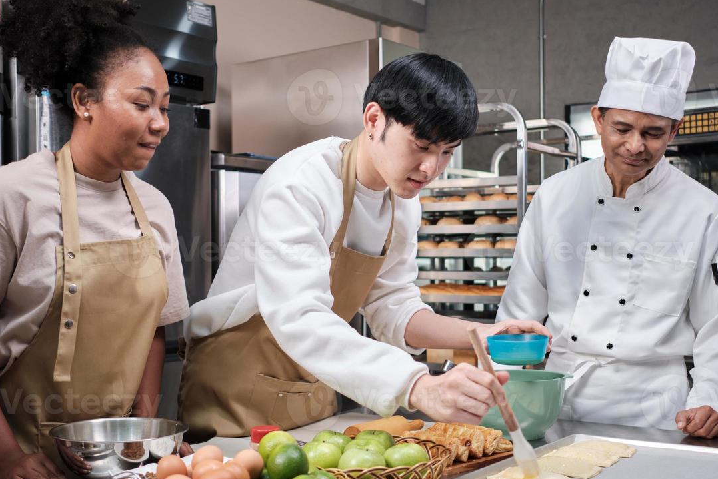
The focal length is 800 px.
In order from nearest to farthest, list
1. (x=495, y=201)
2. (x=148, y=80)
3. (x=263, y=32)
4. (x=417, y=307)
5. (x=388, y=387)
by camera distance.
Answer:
1. (x=388, y=387)
2. (x=148, y=80)
3. (x=417, y=307)
4. (x=495, y=201)
5. (x=263, y=32)

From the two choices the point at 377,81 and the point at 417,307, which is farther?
the point at 417,307

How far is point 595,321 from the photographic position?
2.23 metres

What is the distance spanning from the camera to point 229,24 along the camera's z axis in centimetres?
446

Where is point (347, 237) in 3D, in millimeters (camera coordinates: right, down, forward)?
(-28, -4, 1859)

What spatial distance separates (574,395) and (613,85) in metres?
0.88

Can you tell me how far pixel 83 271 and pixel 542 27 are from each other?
4486 mm

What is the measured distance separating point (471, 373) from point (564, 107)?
14.2 ft

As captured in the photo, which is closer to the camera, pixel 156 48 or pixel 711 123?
pixel 156 48

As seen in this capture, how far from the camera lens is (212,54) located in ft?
11.0

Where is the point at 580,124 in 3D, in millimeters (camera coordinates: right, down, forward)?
(1454, -754, 5308)

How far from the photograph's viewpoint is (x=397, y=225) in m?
1.98

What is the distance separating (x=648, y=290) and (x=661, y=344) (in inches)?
6.0

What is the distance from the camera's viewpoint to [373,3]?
5.52 meters

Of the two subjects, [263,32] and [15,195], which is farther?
[263,32]

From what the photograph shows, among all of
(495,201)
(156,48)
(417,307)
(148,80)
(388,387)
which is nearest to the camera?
(388,387)

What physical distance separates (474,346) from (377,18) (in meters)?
4.65

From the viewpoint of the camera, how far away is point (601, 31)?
526 cm

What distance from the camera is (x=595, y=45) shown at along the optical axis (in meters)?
5.28

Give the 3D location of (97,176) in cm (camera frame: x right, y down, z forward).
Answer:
(-56, -13, 171)

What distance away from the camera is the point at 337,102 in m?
4.05

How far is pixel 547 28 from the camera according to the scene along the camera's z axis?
5479mm

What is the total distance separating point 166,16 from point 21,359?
1893mm
